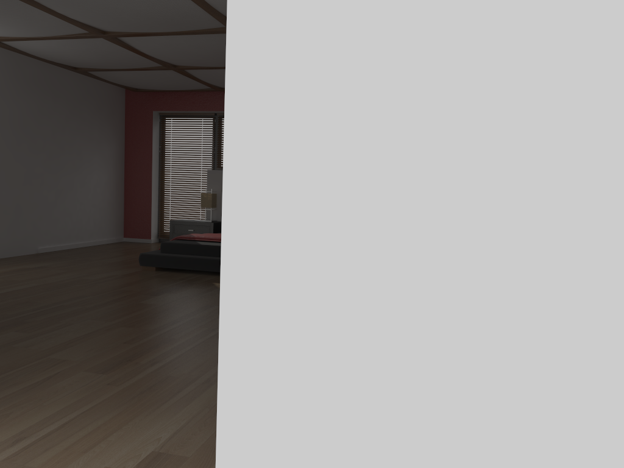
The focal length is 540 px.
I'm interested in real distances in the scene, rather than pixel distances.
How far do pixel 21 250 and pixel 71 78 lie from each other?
2468 millimetres

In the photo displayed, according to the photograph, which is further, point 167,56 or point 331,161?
point 167,56

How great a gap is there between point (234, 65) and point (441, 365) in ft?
3.13

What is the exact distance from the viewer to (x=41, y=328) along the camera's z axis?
11.3 ft

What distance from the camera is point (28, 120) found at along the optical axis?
22.0 feet

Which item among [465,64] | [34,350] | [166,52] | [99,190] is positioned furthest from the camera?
[99,190]

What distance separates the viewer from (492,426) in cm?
135

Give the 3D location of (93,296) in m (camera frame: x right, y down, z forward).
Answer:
(-1.81, 0.52, 4.47)

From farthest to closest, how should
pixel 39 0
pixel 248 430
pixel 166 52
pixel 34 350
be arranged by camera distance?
1. pixel 166 52
2. pixel 39 0
3. pixel 34 350
4. pixel 248 430

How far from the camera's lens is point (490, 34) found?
50.8 inches

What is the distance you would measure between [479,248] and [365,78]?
0.51 meters

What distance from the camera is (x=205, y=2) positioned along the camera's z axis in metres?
4.19

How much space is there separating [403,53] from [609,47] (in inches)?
18.3

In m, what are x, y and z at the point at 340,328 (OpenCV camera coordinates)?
(0.07, 0.25, 1.43)

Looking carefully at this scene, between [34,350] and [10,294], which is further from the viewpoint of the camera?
[10,294]

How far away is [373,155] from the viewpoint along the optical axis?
1376mm

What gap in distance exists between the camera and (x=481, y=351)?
1344mm

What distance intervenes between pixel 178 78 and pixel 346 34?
6287 mm

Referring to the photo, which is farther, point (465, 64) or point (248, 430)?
point (248, 430)

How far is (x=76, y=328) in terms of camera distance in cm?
347

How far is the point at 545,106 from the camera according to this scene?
4.17ft

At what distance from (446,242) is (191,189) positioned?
777cm

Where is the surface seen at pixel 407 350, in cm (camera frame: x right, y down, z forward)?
(25, 30, 139)
